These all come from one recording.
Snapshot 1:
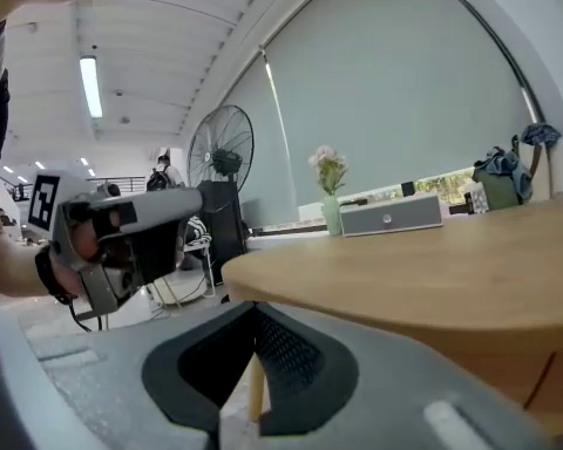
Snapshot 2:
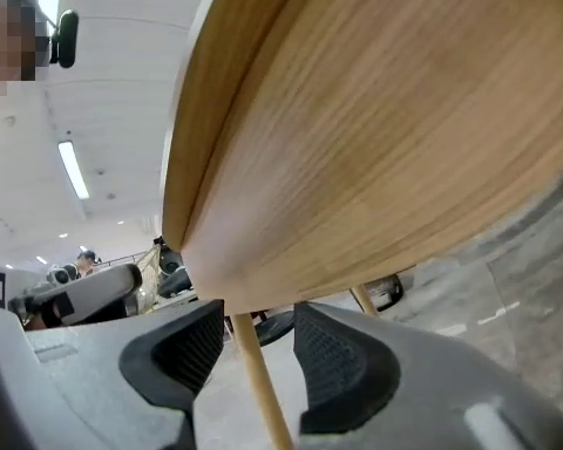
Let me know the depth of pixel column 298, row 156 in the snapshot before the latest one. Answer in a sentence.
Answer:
That's 142.0 centimeters.
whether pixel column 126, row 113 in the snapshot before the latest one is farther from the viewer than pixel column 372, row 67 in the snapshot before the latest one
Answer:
Yes.
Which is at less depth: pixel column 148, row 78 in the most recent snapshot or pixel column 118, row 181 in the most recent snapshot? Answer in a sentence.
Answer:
I'd say pixel column 148, row 78 in the most recent snapshot.
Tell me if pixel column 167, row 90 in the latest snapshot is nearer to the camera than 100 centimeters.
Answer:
No.
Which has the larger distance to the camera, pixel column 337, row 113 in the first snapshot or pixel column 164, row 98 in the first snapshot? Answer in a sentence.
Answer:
Pixel column 164, row 98 in the first snapshot is further.
